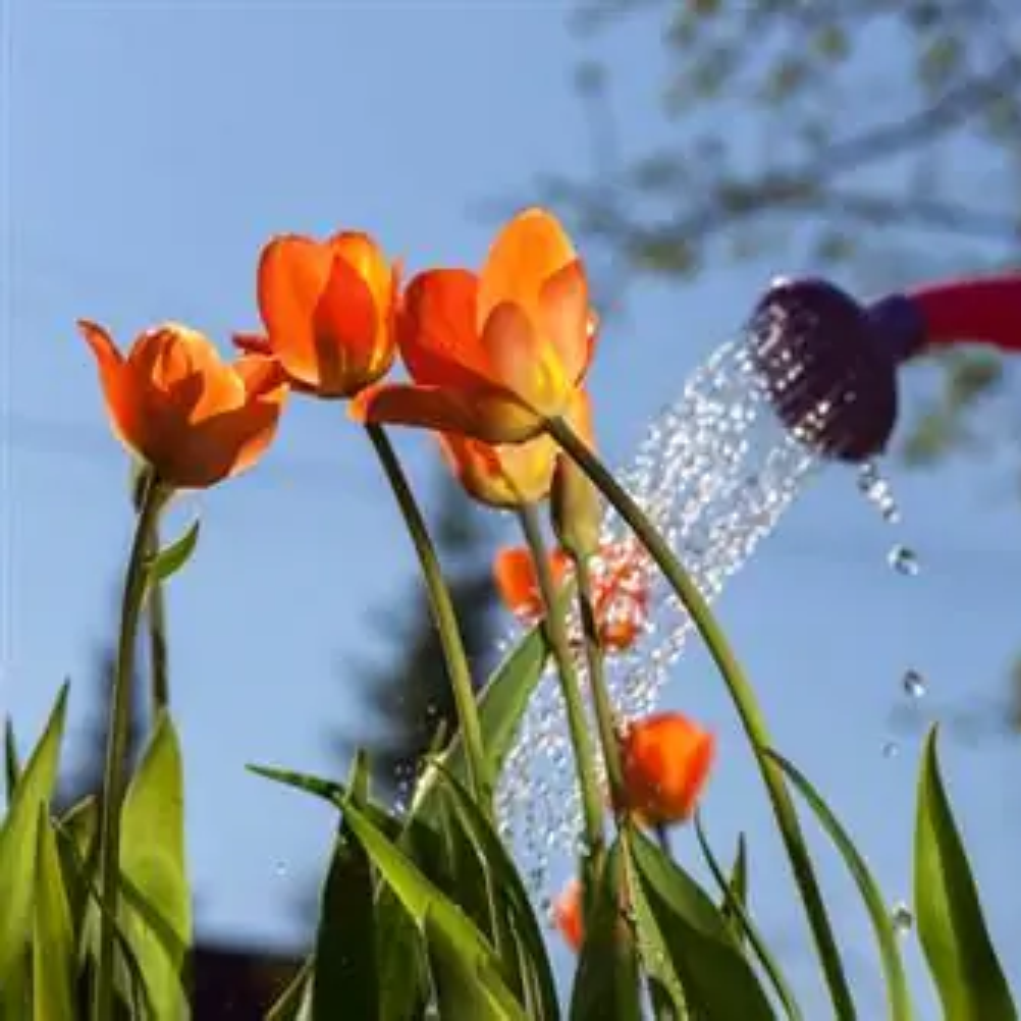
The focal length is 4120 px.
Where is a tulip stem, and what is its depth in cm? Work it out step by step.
Position in the image: (438, 612)
Edges: (380, 426), (487, 802)
Size in pixels = √((487 - 380)² + (802 - 426)²) = 391 px
Real size ≈ 11.8 cm
Depth = focal length × real size / size in pixels = 4120 × 11.8 / 391 = 124.3 cm
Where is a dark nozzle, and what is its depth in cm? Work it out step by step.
Position in the image: (833, 365)
Edges: (793, 282), (875, 453)
Size in pixels = √((875 - 793)² + (453 - 282)²) = 190 px
Real size ≈ 7.1 cm
Depth = focal length × real size / size in pixels = 4120 × 7.1 / 190 = 154.0 cm
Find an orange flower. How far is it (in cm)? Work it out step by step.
Position in the image: (493, 340)
Edges: (411, 423), (576, 252)
Size in pixels = √((576 - 411)² + (423 - 252)²) = 238 px
Real size ≈ 7.2 cm
Depth = focal length × real size / size in pixels = 4120 × 7.2 / 238 = 124.6 cm
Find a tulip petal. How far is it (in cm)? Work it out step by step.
Position in the image: (294, 301)
Edges: (291, 236), (298, 380)
Size in pixels = √((298 - 291)² + (380 - 236)²) = 144 px
Real size ≈ 4.4 cm
Depth = focal length × real size / size in pixels = 4120 × 4.4 / 144 = 125.9 cm
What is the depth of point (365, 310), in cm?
125.7
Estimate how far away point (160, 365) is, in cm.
125.6
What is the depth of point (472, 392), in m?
1.23
